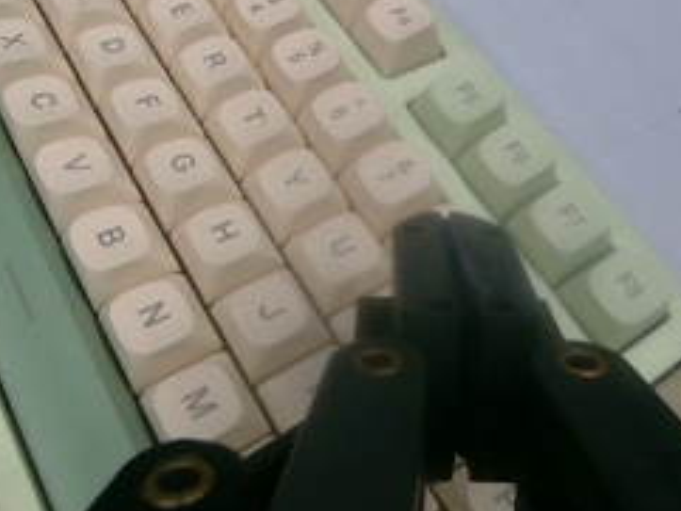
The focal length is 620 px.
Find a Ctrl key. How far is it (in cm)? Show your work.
Location: (614, 297)
Opposite edges: (579, 325), (653, 273)
Apparent size = sqrt((653 - 579)^2 + (325 - 273)^2) = 90 px
True size ≈ 1.9 cm
Depth = focal length * true size / apparent size = 620 * 1.9 / 90 = 13.1 cm
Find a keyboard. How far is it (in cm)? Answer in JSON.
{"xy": [156, 100], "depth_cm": 13.6}
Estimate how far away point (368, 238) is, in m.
0.127
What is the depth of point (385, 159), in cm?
13.5
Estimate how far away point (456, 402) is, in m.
0.081
